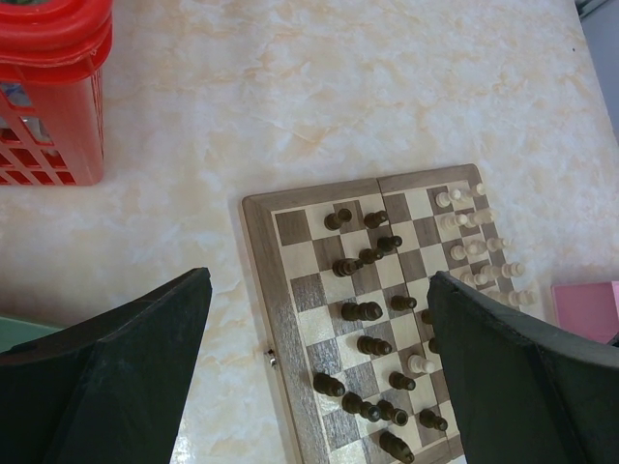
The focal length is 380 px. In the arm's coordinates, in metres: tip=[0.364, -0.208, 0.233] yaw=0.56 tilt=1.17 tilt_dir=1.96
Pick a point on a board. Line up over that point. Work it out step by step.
Board: at (295, 250)
Where the gripper would land: (231, 312)
Error right in the picture ≈ 0.051 m
Error up in the picture ≈ 0.055 m
Picture right, in the arm's axes = (cos(yaw), sin(yaw)) = (cos(0.56), sin(0.56)) = (0.847, 0.531)
Picture up, in the arm's axes = (-sin(yaw), cos(yaw)) = (-0.531, 0.847)
Move = error right * picture right + error up * picture up = 0.051 * (0.847, 0.531) + 0.055 * (-0.531, 0.847) = (0.014, 0.074) m
Goal = tip + move = (0.364, -0.208) + (0.014, 0.074) = (0.378, -0.134) m
Length of the move = sqrt(0.014^2 + 0.074^2) = 0.075 m
Lined up before the move (within 0.02 m)? 0.075 >= 0.02, so no
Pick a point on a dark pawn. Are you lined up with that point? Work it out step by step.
Dark pawn: at (353, 405)
Where the gripper would land: (231, 312)
Error right in the picture ≈ 0.102 m
Error up in the picture ≈ -0.079 m
Picture right, in the arm's axes = (cos(yaw), sin(yaw)) = (cos(0.56), sin(0.56)) = (0.847, 0.531)
Picture up, in the arm's axes = (-sin(yaw), cos(yaw)) = (-0.531, 0.847)
Move = error right * picture right + error up * picture up = 0.102 * (0.847, 0.531) + (-0.079) * (-0.531, 0.847) = (0.128, -0.013) m
Goal = tip + move = (0.364, -0.208) + (0.128, -0.013) = (0.492, -0.221) m
Length of the move = sqrt(0.128^2 + (-0.013)^2) = 0.129 m
Lined up (within 0.02 m)? 0.129 >= 0.02, so no
